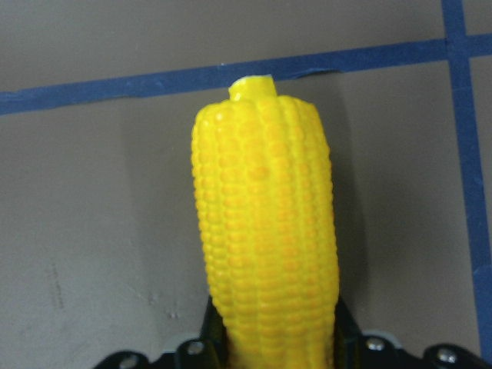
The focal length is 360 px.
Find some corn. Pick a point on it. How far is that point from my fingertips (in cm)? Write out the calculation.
Where the fingertips would meet: pixel (274, 314), depth: about 16.0 cm
Corn: pixel (262, 167), depth: about 11.9 cm
Ahead = object depth - fingertip depth = 11.9 - 16.0 = -4.1 cm
Right of the fingertips: about -0.7 cm
Down from the fingertips: about -6.4 cm
Straight-line distance = sqrt(ahead^2 + right^2 + down^2) = sqrt((-4.1)^2 + (-0.7)^2 + (-6.4)^2) = 7.6 cm
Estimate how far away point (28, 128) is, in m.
0.151
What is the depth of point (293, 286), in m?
0.122
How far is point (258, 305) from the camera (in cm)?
12.4
